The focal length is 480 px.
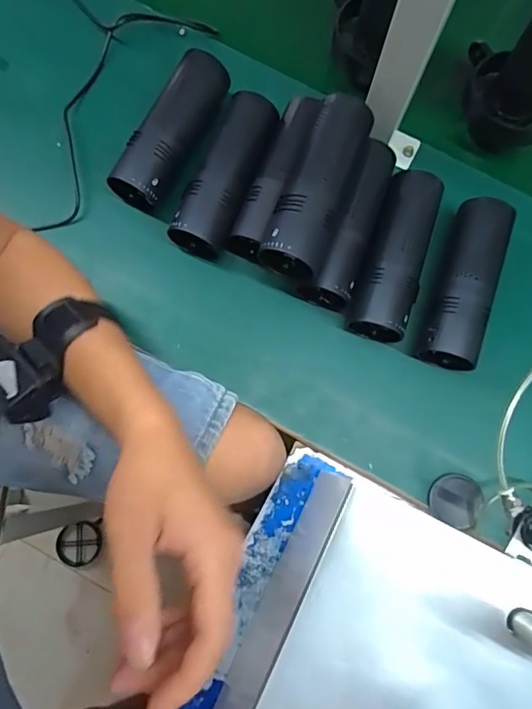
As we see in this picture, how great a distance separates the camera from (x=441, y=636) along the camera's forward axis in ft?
1.017

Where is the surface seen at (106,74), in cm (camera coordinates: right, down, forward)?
(-17.7, -31.1, 53.2)

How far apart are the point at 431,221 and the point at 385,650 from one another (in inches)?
14.38

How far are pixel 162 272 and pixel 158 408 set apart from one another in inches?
9.84

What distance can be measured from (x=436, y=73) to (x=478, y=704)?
61.6cm

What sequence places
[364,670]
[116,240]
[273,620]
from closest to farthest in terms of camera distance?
[364,670] → [273,620] → [116,240]

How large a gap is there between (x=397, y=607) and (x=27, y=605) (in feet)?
3.387

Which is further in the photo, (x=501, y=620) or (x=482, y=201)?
(x=482, y=201)

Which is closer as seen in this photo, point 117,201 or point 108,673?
point 117,201

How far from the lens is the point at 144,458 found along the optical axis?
0.862ft

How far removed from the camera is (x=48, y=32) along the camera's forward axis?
1.794 ft

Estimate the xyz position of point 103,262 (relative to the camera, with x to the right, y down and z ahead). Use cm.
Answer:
(-17.0, -9.7, 50.1)

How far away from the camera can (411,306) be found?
0.460 metres

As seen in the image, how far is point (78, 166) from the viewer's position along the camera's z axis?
1.653 ft

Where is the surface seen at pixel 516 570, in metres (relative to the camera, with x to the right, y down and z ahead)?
(0.168, 0.144, 0.320)

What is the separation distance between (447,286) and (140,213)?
12.56 inches

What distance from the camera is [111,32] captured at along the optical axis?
53.8 centimetres

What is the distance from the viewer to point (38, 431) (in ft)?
1.267

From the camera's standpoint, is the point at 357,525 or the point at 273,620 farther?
the point at 273,620

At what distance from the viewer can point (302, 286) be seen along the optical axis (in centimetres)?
48.3

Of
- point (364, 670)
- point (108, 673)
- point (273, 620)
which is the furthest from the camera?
point (108, 673)

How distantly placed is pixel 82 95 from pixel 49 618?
3.454 ft

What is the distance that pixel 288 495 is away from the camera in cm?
46.6
